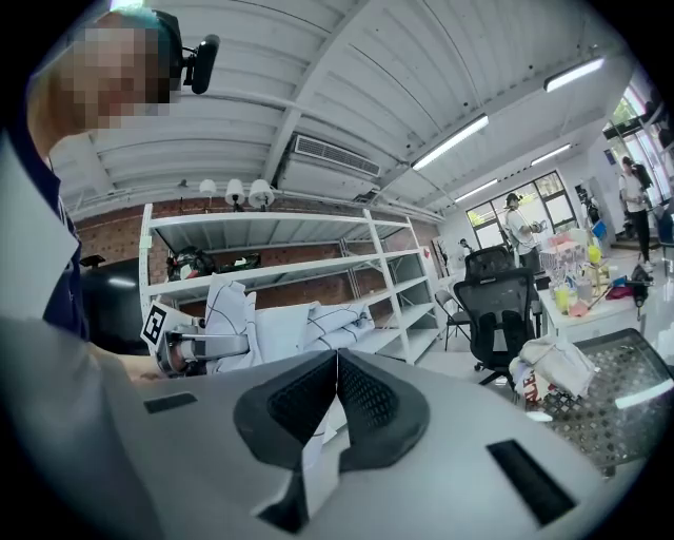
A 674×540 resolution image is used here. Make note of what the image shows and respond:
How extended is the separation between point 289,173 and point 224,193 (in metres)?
0.779

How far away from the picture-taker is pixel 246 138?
124.7 cm

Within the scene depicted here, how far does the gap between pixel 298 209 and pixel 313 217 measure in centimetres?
85.0

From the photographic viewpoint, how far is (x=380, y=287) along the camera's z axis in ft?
8.132

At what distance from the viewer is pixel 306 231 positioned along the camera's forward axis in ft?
5.192

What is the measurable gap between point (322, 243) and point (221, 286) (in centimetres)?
184.2

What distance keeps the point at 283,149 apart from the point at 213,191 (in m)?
0.836

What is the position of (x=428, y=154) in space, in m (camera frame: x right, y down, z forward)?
(1.119, -1.440, 1.571)

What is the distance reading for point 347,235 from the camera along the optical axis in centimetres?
207.6

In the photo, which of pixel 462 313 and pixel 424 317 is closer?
pixel 462 313

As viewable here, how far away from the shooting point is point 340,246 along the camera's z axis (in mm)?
2152

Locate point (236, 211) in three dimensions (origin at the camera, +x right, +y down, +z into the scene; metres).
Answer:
(-0.773, -0.443, 1.045)

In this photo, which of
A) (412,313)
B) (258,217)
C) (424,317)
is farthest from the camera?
(424,317)

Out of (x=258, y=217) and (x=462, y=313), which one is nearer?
(x=258, y=217)

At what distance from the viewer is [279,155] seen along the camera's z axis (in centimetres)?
138.6

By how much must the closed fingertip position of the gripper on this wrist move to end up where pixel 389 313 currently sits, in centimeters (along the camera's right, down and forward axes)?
(82.1, 65.1, 233.1)

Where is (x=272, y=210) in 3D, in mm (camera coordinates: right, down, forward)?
(-802, -721, 1780)

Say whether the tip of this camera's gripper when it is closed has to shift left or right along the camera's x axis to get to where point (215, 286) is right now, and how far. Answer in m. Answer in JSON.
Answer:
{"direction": "left", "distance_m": 0.183}

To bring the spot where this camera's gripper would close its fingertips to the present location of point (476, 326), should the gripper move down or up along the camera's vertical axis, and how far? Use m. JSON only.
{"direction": "down", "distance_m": 0.353}

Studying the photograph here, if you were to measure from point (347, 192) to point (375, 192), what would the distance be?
506 mm

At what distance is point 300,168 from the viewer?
153.1cm

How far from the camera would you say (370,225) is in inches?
67.38

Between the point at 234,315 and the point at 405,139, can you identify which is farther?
the point at 405,139

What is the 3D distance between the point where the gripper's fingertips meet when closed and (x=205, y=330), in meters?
0.230

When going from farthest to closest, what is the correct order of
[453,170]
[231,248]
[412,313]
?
[453,170] → [412,313] → [231,248]

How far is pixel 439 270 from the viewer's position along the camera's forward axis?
393.0 cm

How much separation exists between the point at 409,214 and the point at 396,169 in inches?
58.99
